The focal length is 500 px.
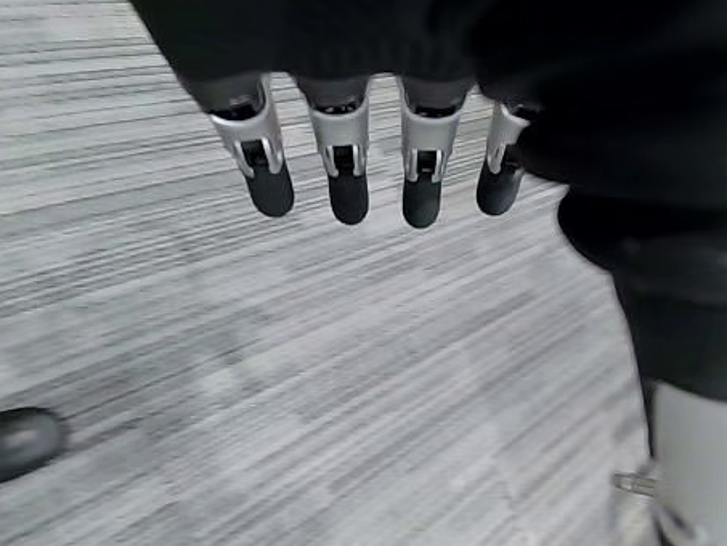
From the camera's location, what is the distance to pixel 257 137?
14.7 centimetres

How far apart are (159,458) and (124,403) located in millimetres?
75

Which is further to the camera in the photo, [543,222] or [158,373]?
[543,222]

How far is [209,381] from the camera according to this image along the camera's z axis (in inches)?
25.34

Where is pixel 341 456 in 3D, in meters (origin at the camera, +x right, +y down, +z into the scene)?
(-0.033, 0.264, 0.704)

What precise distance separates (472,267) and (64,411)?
627mm

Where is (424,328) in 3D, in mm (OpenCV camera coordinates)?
(100, 91, 814)

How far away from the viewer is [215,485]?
0.62 metres

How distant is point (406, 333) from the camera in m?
0.79

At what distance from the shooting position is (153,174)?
66.5 centimetres

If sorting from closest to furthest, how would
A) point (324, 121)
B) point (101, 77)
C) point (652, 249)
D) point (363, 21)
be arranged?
point (652, 249) → point (363, 21) → point (324, 121) → point (101, 77)

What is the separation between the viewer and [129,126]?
66.5 cm

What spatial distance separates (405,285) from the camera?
31.94 inches

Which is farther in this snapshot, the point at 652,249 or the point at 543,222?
the point at 543,222

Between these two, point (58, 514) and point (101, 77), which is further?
point (101, 77)

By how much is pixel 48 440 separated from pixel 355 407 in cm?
36.1

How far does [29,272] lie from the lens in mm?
588

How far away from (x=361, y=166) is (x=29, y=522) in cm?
57.9

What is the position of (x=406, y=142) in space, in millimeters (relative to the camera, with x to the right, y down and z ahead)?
(13, -36, 145)

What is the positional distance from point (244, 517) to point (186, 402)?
6.49 inches

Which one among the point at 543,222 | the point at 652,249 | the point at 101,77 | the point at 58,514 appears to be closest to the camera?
the point at 652,249

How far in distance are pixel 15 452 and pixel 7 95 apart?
38.0 centimetres

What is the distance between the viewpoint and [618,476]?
98.7 centimetres
